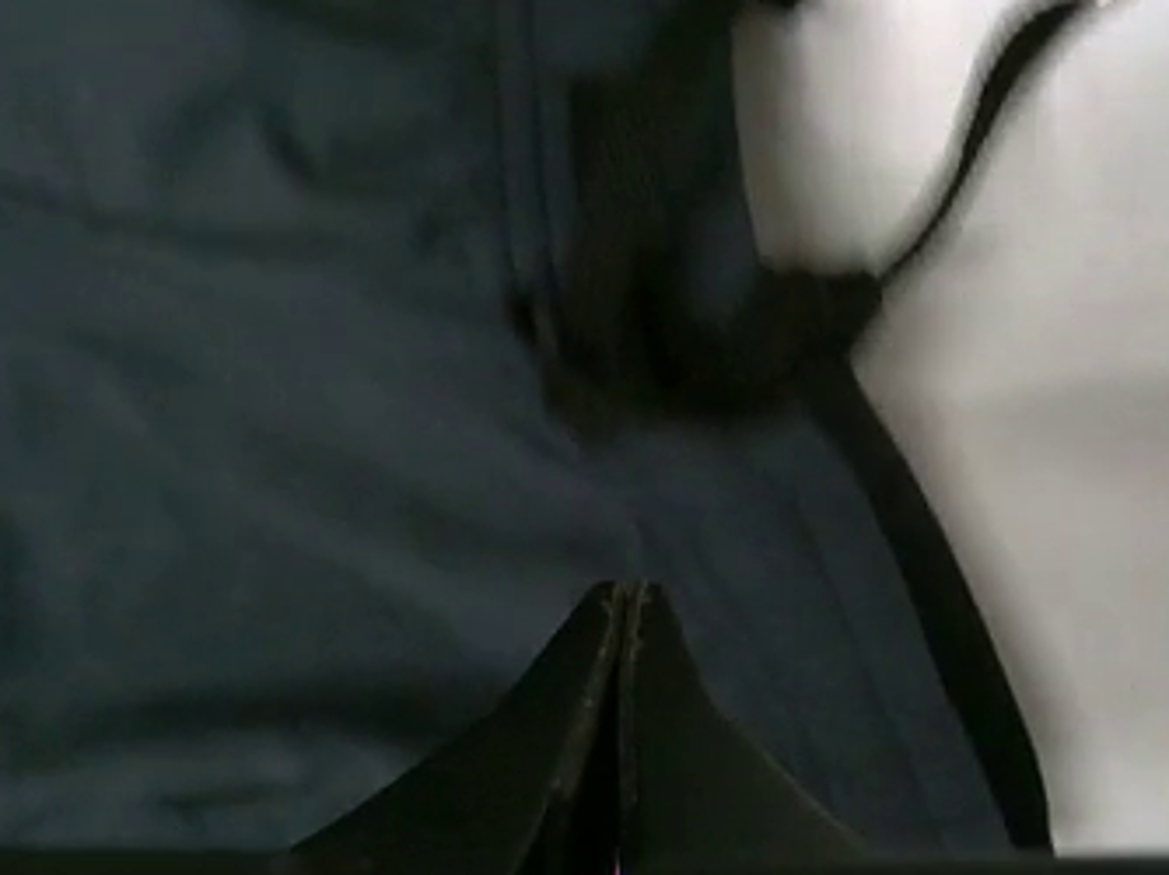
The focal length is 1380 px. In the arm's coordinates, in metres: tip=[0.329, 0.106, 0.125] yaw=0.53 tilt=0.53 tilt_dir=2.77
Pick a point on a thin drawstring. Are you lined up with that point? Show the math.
Thin drawstring: pixel (981, 124)
Going straight down, the gripper lands at: (842, 309)
Offset right in the image ≈ 0.018 m
Offset up in the image ≈ 0.029 m
Image right, in the arm's axes = (cos(yaw), sin(yaw)) = (cos(0.53), sin(0.53)) = (0.863, 0.506)
Image up, in the arm's axes = (-sin(yaw), cos(yaw)) = (-0.506, 0.863)
Move = offset right × image right + offset up × image up = 0.018 × (0.863, 0.506) + 0.029 × (-0.506, 0.863) = (0.001, 0.034) m
Goal = tip + move = (0.329, 0.106) + (0.001, 0.034) = (0.330, 0.140) m
Distance to move = √(0.001² + 0.034²) = 0.034 m
Lined up (within 0.02 m)? 0.034 ≥ 0.02, so no
